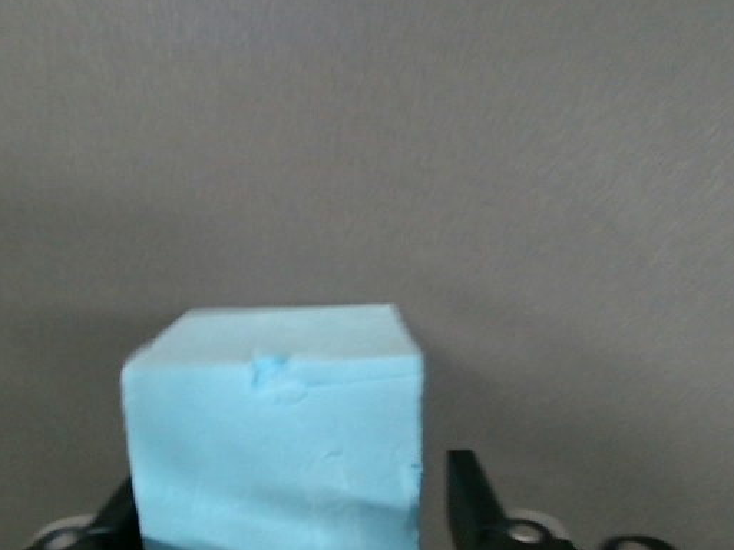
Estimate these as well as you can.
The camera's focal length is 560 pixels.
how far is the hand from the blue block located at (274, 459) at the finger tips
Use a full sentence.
The blue block located at (274, 459) lies roughly 54 mm from the fingertips.
